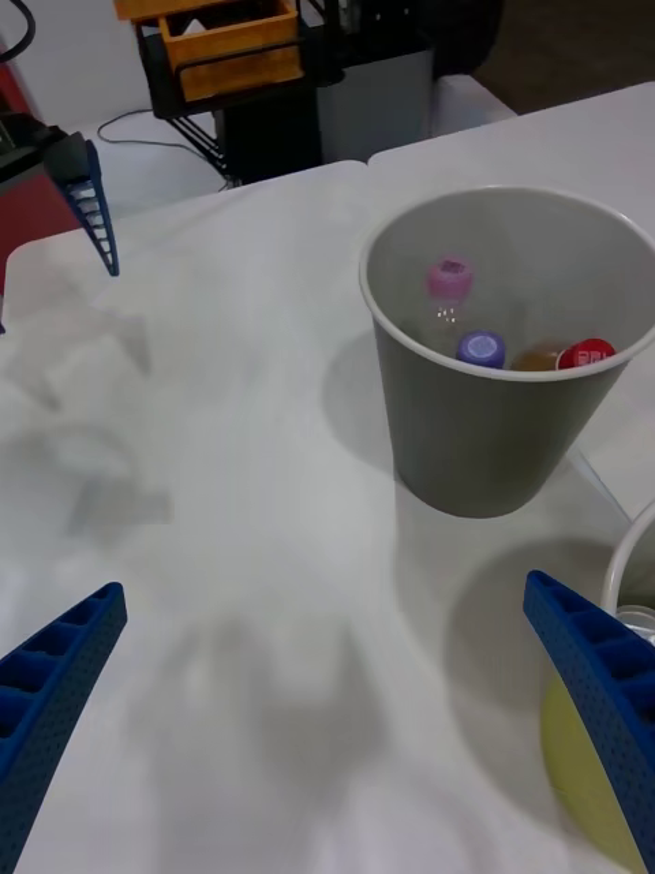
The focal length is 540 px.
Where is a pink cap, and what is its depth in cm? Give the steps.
Location: (449, 277)
Endpoints: (429, 274), (470, 282)
Size in the image = √((470 − 429)² + (282 − 274)²) = 42 px
Real size ≈ 3.6 cm
Distance from the camera = focal length × real size ÷ size in the image = 540 × 3.6 ÷ 42 = 46.3 cm
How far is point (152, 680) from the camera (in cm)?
44.7
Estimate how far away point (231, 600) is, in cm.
48.4
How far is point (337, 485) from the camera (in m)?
0.544
